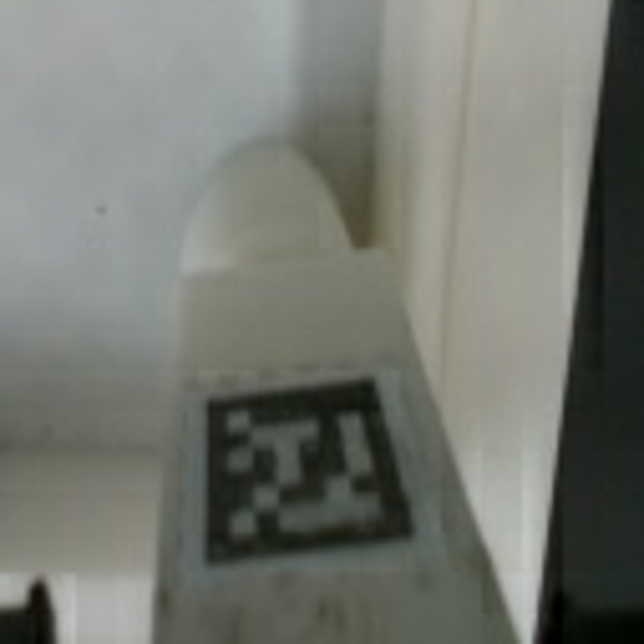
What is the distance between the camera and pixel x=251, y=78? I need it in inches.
I'd estimate 5.5 in.

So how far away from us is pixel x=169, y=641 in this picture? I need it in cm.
Around 6.8 cm.

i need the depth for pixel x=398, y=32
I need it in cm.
13.4 cm.

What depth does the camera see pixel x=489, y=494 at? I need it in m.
It's roughly 0.138 m from the lens.

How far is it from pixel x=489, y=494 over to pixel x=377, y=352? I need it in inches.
Around 1.9 in.

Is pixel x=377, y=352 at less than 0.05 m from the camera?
No

